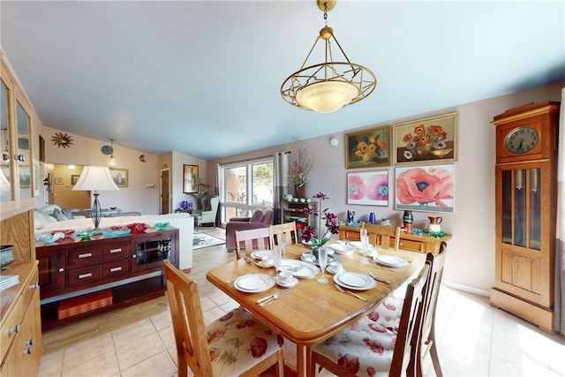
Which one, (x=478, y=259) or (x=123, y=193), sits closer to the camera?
(x=478, y=259)

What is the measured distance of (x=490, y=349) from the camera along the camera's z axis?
165cm

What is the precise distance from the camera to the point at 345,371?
103cm

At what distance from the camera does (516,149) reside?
2002 mm

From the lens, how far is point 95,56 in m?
2.22

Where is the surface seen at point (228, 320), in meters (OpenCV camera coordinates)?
(-0.33, 0.80, 1.30)

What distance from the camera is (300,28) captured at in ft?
5.36

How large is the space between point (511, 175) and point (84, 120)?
6970 mm

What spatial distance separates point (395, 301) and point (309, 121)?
2698 mm

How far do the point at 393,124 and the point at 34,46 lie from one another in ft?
13.5

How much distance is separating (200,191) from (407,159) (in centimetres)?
610

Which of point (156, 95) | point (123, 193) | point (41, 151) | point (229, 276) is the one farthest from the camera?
point (123, 193)

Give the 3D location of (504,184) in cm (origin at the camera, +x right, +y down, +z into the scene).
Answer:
(220, -4, 212)

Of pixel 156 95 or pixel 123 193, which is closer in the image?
pixel 156 95

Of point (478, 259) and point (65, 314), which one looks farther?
point (478, 259)

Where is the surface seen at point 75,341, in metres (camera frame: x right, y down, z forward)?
(-1.68, 1.24, 1.73)

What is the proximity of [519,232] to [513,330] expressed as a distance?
2.84ft

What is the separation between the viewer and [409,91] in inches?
93.0

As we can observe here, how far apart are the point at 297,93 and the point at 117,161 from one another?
7288 millimetres

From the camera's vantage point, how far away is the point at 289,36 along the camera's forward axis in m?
1.73

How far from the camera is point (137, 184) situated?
693 centimetres

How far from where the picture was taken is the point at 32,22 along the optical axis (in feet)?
5.79

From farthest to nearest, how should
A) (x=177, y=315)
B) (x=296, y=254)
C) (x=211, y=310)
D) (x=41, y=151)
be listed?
(x=41, y=151) > (x=211, y=310) > (x=296, y=254) > (x=177, y=315)
